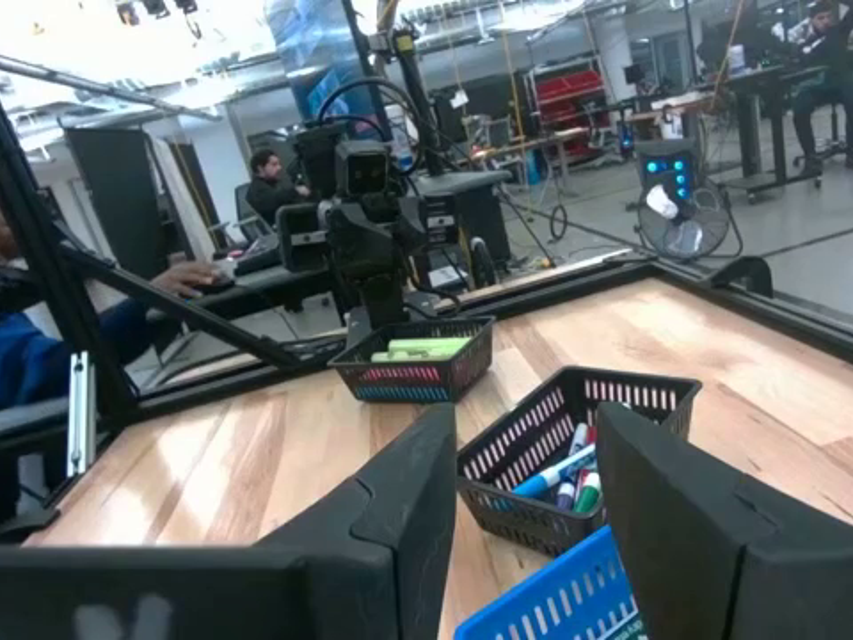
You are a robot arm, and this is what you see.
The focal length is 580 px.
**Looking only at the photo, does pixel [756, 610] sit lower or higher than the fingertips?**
lower

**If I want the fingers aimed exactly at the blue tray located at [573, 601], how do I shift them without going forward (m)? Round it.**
0.03 m to the right; 0.15 m down

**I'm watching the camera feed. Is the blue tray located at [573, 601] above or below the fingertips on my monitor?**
below

